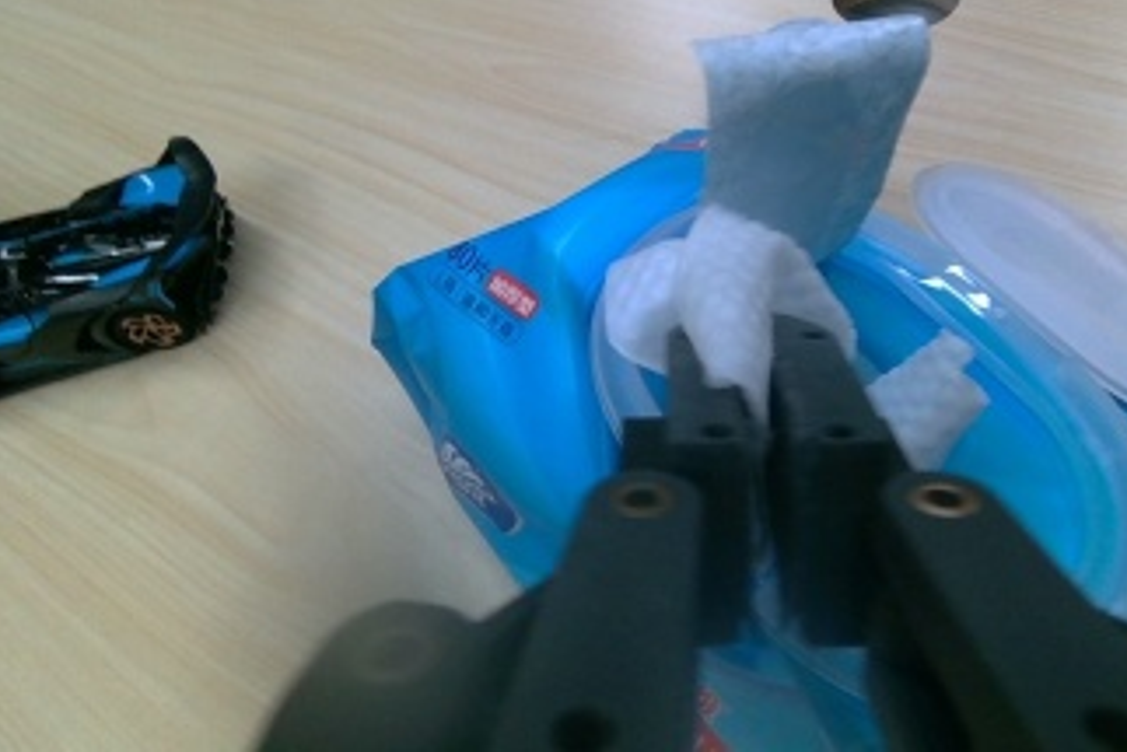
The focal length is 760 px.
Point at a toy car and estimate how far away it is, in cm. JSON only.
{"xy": [78, 288], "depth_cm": 24.3}
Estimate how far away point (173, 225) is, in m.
0.252
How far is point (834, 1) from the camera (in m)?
0.309
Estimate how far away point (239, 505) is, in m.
0.220
